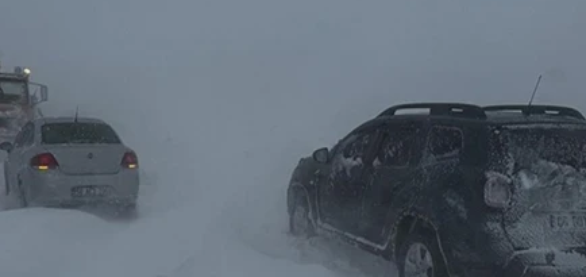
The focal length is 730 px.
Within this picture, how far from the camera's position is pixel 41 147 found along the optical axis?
10.4 metres

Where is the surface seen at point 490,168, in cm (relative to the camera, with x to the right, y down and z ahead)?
(154, 23, 585)

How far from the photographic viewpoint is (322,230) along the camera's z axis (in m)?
8.41

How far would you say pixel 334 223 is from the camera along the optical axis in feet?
26.4

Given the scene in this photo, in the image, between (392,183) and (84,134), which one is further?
(84,134)

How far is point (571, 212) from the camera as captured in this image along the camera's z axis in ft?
19.3

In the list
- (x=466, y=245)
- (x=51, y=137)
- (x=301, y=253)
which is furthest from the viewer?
(x=51, y=137)

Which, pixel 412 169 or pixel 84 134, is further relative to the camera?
pixel 84 134

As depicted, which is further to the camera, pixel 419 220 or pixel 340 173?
pixel 340 173

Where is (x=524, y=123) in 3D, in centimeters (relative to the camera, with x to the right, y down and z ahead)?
(188, -12, 614)

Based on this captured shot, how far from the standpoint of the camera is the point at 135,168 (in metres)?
10.8

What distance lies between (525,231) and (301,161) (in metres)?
3.96

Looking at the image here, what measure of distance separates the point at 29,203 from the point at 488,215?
7004 millimetres

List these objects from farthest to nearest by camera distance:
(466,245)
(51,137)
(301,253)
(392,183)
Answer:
1. (51,137)
2. (301,253)
3. (392,183)
4. (466,245)

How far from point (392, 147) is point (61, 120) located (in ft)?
20.4

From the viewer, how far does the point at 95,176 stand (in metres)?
10.4

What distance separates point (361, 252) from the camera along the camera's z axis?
822cm

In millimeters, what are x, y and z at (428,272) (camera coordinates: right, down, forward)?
(1118, 1109, 6180)

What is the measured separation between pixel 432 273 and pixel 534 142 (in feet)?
4.38

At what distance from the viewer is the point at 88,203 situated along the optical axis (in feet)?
33.8

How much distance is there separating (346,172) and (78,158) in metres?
4.37

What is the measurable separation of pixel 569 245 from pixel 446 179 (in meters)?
1.03

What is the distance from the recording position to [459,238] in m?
5.87
